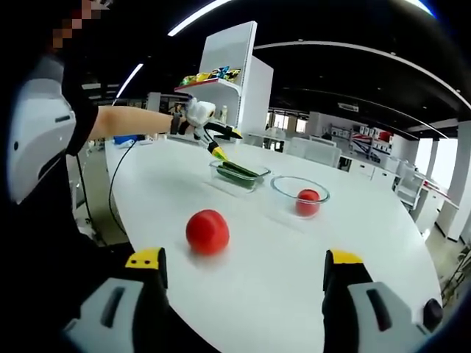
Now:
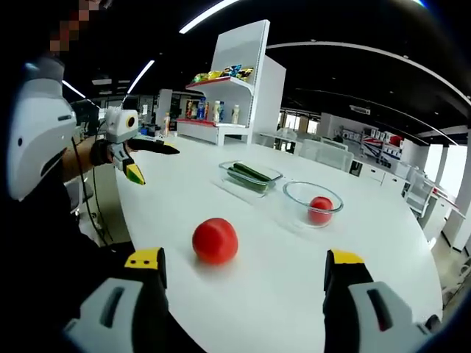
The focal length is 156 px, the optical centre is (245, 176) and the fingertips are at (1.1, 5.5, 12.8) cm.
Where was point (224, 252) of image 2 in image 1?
[216, 242]
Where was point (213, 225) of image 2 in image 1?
[205, 216]
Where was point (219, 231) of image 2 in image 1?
[211, 222]
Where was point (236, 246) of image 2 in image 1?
[228, 236]
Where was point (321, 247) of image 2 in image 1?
[311, 237]
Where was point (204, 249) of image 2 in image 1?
[198, 239]
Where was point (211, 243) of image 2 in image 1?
[204, 233]
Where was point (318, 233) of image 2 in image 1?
[306, 223]
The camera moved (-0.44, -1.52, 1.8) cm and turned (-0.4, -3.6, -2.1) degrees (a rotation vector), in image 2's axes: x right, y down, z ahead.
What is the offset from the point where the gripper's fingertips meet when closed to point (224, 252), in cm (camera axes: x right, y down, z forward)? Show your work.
Match in image 1: (216, 242)
Lens distortion: too large to triangulate
Depth ≈ 20.5 cm
Right of the camera ≈ -3.0 cm
Down from the camera ≈ 11.0 cm
Offset = (right, down, depth) - fingertips = (-3.0, 11.0, 20.5) - (1.1, 5.5, 12.8) = (-4.1, 5.5, 7.7) cm
Between the fingers? no
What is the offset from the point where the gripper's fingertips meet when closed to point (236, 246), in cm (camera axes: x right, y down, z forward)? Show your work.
Match in image 1: (228, 236)
Lens distortion: too large to triangulate
Depth ≈ 22.6 cm
Right of the camera ≈ -1.4 cm
Down from the camera ≈ 11.0 cm
Offset = (right, down, depth) - fingertips = (-1.4, 11.0, 22.6) - (1.1, 5.5, 12.8) = (-2.5, 5.5, 9.8) cm
Between the fingers? no
